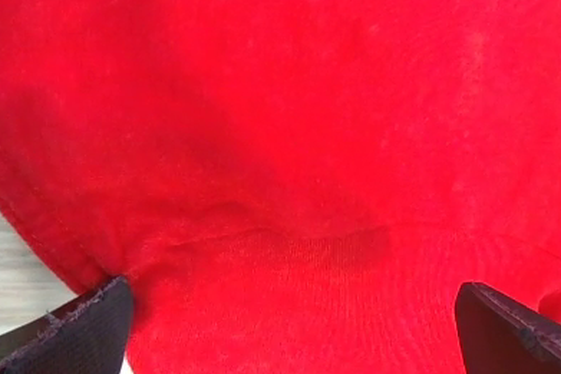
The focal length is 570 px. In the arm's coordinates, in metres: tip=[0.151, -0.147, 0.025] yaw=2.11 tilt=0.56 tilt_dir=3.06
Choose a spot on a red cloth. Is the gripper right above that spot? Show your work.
Red cloth: at (303, 106)
Where the gripper would land: (277, 266)
Error right in the picture ~ 0.007 m
Error up in the picture ~ 0.046 m
Picture right, in the arm's axes = (cos(yaw), sin(yaw)) = (cos(2.11), sin(2.11)) = (-0.513, 0.858)
Picture up, in the arm's axes = (-sin(yaw), cos(yaw)) = (-0.858, -0.513)
Move = error right * picture right + error up * picture up = 0.007 * (-0.513, 0.858) + 0.046 * (-0.858, -0.513) = (-0.043, -0.018) m
New position = tip + move = (0.151, -0.147) + (-0.043, -0.018) = (0.108, -0.165) m
Length of the move = sqrt((-0.043)**2 + (-0.018)**2) = 0.047 m
Lined up (within 0.02 m)? 0.047 >= 0.02, so no
